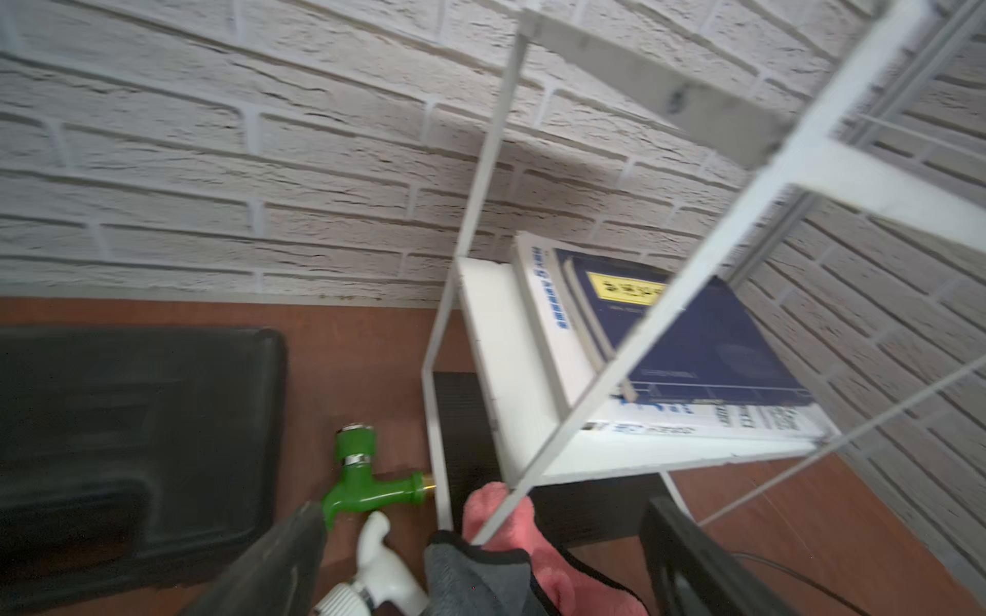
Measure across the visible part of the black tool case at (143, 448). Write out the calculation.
True span ~ 17.8 cm
Opposite edges: (143, 326), (143, 586)
Span in pixels = 586 - 326 = 260 px
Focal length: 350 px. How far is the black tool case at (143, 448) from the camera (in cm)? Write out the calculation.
Depth = focal length * true span / span in pixels = 350 * 17.8 / 260 = 24.0 cm
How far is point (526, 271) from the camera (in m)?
0.30
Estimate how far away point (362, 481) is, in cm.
30.0
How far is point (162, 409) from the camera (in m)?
0.25
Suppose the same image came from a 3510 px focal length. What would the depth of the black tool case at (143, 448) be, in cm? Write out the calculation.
Depth = focal length * true span / span in pixels = 3510 * 17.8 / 260 = 240.3 cm
